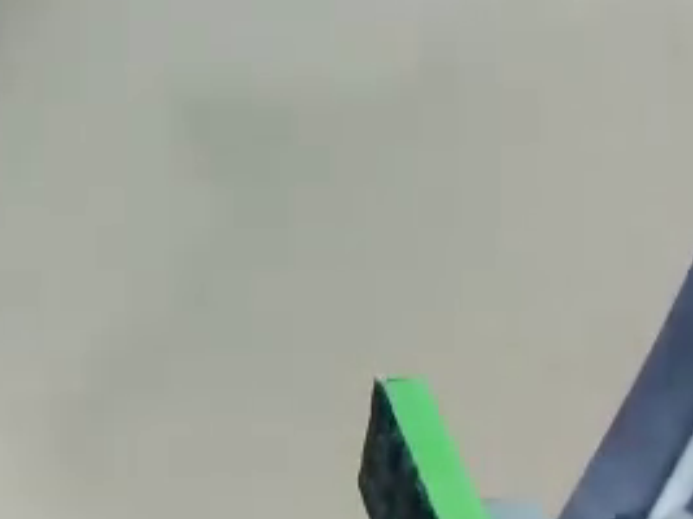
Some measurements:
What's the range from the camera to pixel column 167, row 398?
346 mm, roughly.
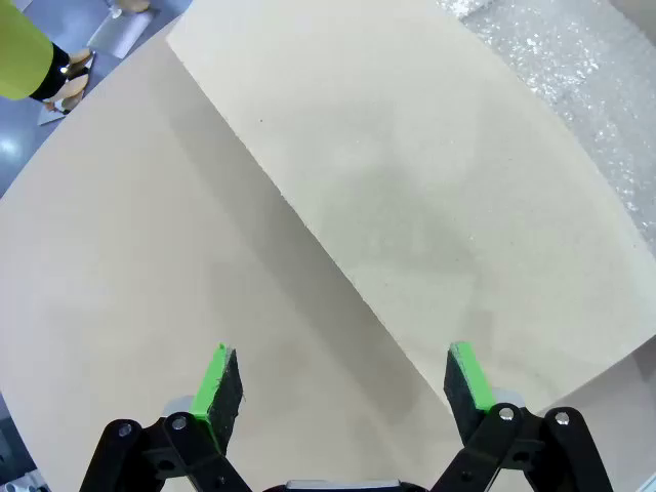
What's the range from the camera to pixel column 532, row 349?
155 mm, roughly.
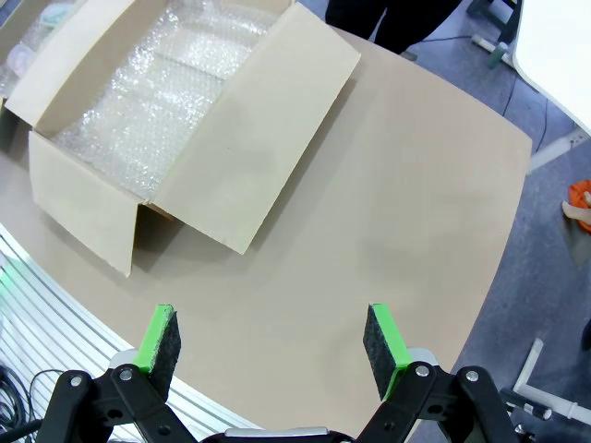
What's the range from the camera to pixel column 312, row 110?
430 mm, roughly.
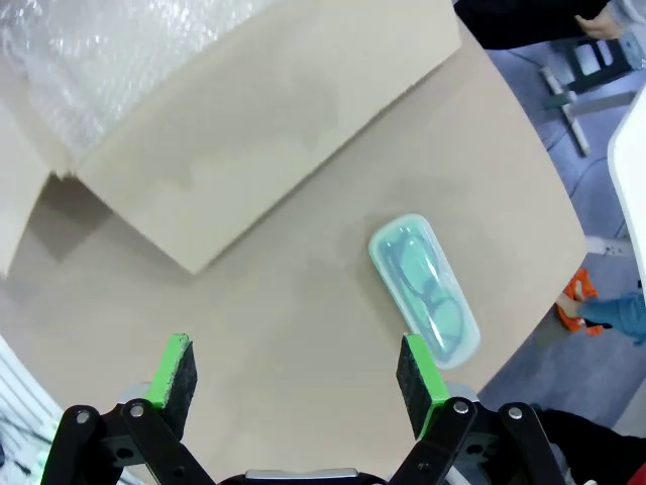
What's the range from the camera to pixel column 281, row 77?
232 mm, roughly.
